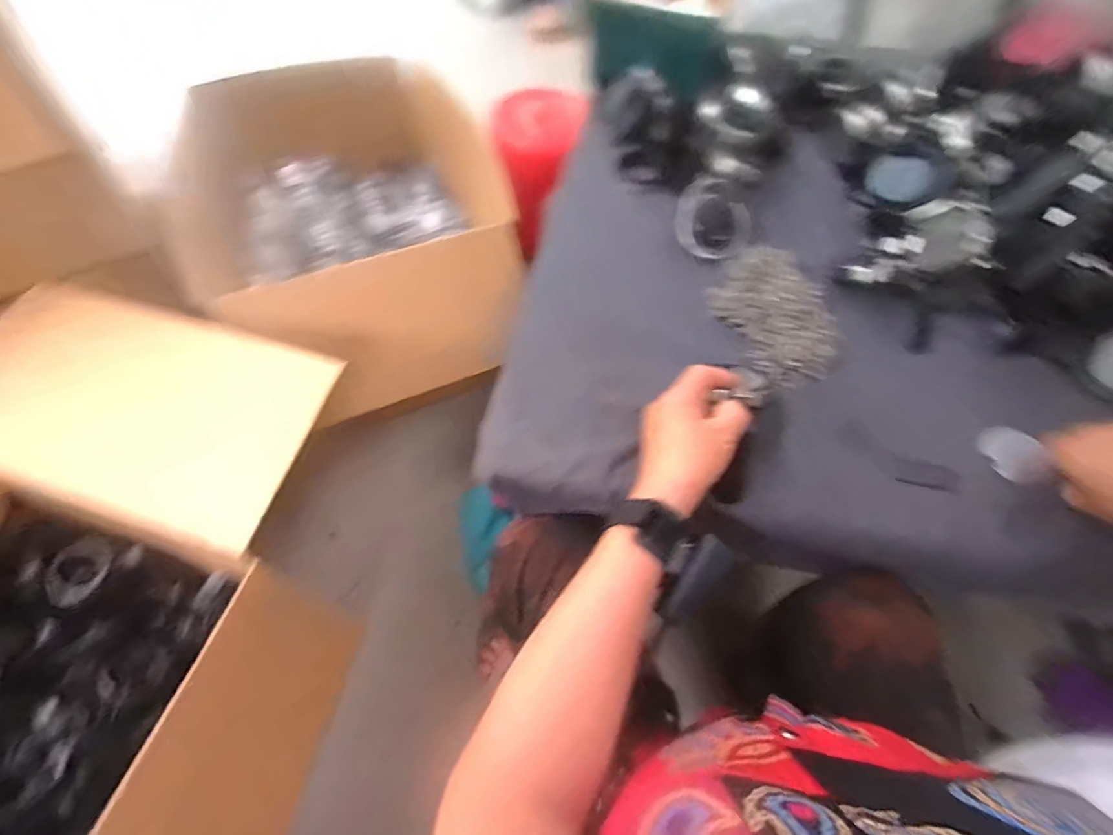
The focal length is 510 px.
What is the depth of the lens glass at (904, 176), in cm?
58.1
